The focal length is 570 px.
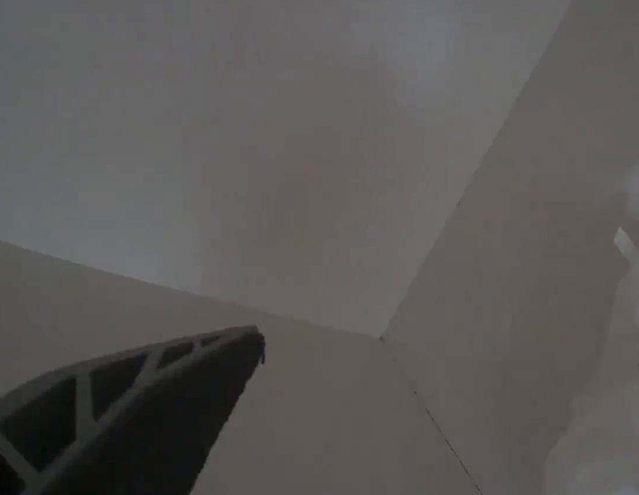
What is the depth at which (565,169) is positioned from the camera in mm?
414

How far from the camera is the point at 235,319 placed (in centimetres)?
47.2

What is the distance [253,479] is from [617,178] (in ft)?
0.993

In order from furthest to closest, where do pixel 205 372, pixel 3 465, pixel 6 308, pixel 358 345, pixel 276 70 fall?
pixel 358 345
pixel 276 70
pixel 6 308
pixel 205 372
pixel 3 465

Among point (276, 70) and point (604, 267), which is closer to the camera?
point (604, 267)

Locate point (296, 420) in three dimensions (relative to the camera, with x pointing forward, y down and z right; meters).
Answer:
(0.396, 0.116, -0.017)

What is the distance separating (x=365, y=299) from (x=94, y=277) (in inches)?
8.96

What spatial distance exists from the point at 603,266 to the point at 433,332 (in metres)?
0.180

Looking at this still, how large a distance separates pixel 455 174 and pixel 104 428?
0.454 m

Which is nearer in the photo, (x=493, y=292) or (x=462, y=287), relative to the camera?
(x=493, y=292)

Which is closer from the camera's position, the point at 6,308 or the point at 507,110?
the point at 6,308

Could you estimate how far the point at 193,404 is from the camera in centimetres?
9.9

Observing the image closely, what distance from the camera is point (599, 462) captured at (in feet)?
0.915

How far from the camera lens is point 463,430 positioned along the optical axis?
0.439 metres

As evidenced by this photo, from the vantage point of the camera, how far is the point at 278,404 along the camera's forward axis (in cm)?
40.4

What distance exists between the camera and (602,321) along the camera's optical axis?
1.154 ft

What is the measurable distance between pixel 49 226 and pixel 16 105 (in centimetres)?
8.6

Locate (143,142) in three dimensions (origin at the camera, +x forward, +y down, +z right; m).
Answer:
(0.411, -0.071, -0.123)

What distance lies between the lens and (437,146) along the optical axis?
0.483 m

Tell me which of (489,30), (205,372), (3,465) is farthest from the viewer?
(489,30)

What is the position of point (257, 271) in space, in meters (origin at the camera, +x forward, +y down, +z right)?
(0.486, 0.021, -0.051)

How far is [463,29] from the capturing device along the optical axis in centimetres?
43.8

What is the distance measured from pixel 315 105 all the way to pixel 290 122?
2.3 cm
